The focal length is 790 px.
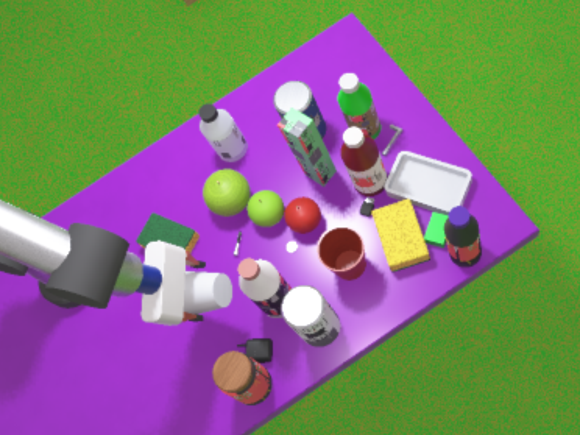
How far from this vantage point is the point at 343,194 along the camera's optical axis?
1.342 meters

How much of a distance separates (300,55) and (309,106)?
221mm

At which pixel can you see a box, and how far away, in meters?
(307, 145), 1.233 meters

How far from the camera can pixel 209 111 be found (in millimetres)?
1315

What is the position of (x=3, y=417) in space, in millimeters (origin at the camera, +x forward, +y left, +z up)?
(1348, 476, -332)

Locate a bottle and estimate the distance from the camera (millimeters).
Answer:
[462, 237], 1134 millimeters

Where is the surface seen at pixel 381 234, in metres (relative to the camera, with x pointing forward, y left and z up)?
(1.264, -0.147, -0.028)

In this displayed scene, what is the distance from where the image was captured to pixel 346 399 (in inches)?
84.06

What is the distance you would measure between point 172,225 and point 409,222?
1.347 feet

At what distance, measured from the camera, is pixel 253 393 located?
1184mm

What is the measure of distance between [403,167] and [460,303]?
36.44 inches

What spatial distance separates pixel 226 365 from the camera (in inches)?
45.74

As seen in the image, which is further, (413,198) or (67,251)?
(413,198)

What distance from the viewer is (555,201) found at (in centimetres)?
219.0

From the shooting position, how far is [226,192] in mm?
1320

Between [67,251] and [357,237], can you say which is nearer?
[67,251]

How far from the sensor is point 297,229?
1300 millimetres

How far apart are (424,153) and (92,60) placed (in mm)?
1824
